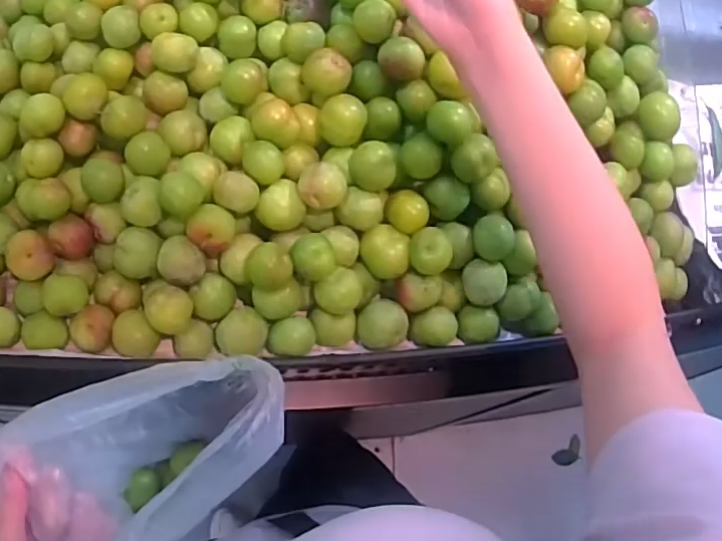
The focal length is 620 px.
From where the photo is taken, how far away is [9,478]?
10.53 inches

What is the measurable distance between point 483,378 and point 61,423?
45.7 centimetres

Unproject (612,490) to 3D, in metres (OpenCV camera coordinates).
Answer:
(0.132, 0.111, 0.279)

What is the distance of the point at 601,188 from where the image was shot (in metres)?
0.358

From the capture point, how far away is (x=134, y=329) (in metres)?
0.475

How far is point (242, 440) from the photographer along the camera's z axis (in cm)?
44.4

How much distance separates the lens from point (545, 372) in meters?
0.672

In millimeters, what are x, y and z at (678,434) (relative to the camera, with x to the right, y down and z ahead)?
(162, 84, 270)

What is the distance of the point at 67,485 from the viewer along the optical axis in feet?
0.933

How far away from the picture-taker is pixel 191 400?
47.5 centimetres

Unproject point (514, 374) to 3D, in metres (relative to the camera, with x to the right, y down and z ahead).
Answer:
(0.173, 0.115, 0.662)

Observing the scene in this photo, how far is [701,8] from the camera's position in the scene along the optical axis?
26.82 inches

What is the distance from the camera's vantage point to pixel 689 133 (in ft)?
2.068
